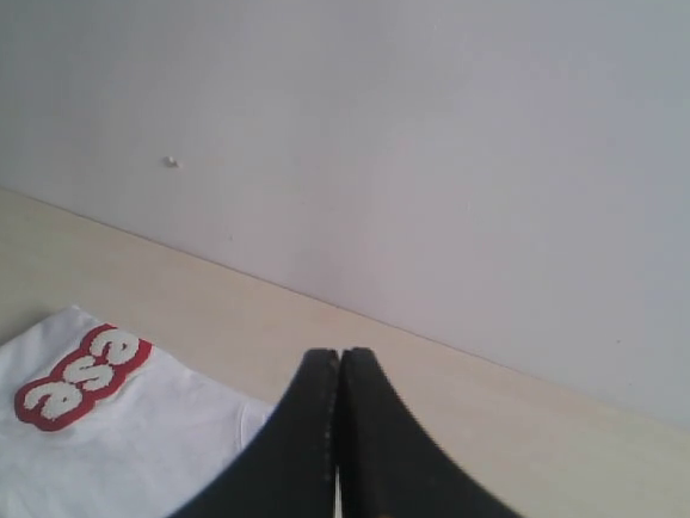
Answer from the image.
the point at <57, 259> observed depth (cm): 73.0
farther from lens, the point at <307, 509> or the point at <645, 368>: point at <645, 368>
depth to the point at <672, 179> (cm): 51.1
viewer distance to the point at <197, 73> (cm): 64.9
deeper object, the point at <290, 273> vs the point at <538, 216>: point at <290, 273>
